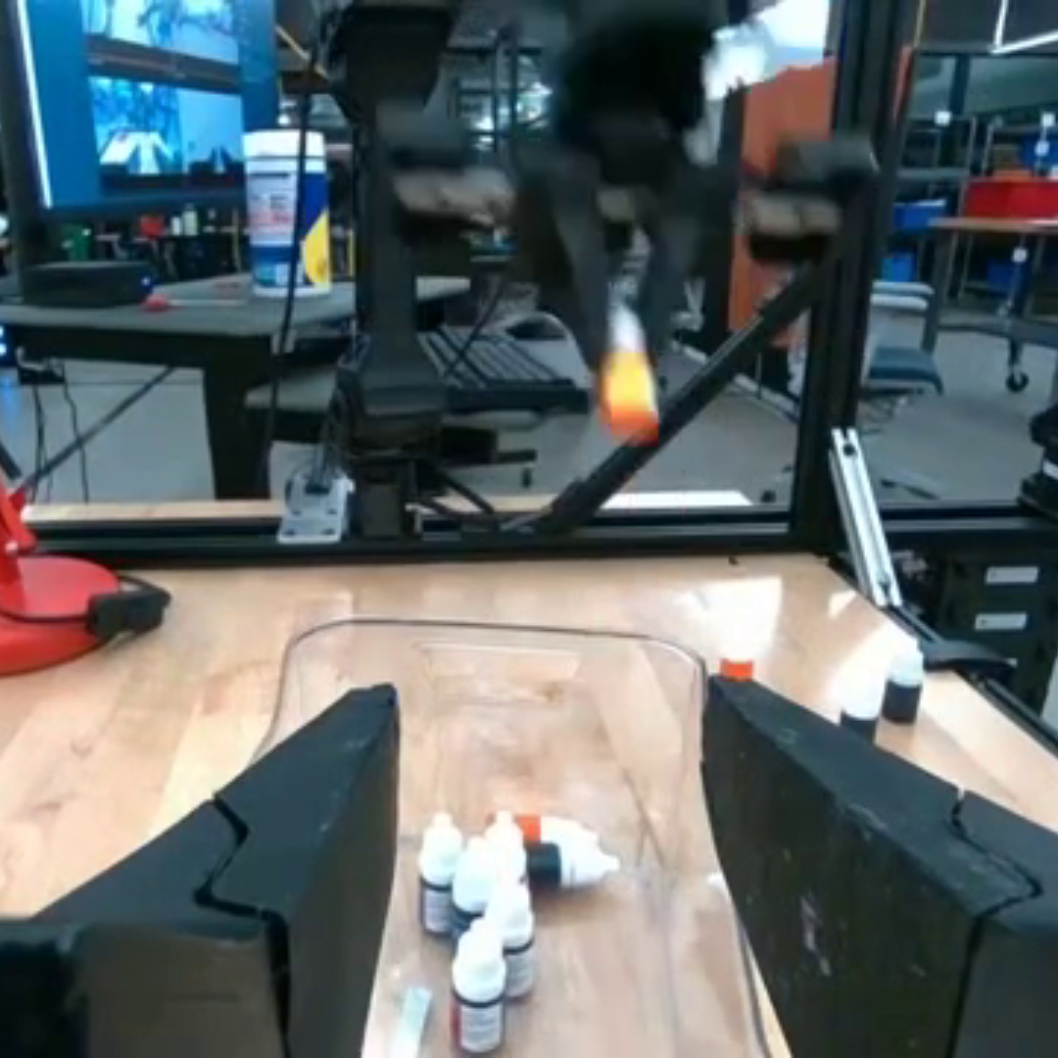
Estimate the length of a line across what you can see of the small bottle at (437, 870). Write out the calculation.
Real size ~ 4.8 cm
Opposite edges: (429, 932), (445, 816)
Size in pixels = sqrt((445 - 429)**2 + (932 - 816)**2) = 117 px
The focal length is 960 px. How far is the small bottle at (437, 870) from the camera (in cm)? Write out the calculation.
Distance = focal length * real size / size in pixels = 960 * 4.8 / 117 = 39.4 cm
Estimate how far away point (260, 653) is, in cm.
60.9
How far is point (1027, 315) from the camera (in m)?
4.116
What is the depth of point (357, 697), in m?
0.098
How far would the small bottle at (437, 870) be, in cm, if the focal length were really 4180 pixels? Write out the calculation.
Distance = focal length * real size / size in pixels = 4180 * 4.8 / 117 = 171.5 cm
